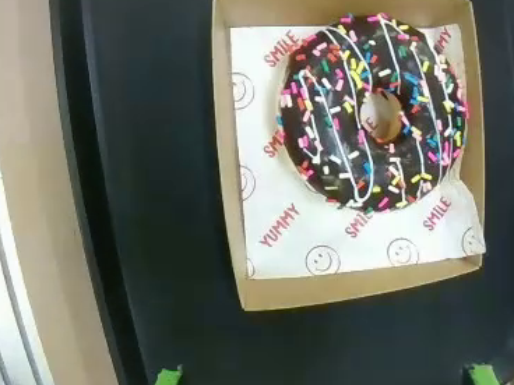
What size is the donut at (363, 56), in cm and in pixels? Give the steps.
True size ≈ 9.1 cm
Edge pixels: (322, 28), (419, 198)
Size in pixels = √((419 - 322)² + (198 - 28)²) = 196 px
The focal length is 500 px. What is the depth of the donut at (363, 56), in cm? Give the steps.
Depth = focal length × true size / size in pixels = 500 × 9.1 / 196 = 23.2 cm
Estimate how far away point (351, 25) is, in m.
0.216
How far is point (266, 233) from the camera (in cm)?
25.4
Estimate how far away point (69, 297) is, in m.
0.238
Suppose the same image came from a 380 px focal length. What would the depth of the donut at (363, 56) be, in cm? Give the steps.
Depth = focal length × true size / size in pixels = 380 × 9.1 / 196 = 17.6 cm
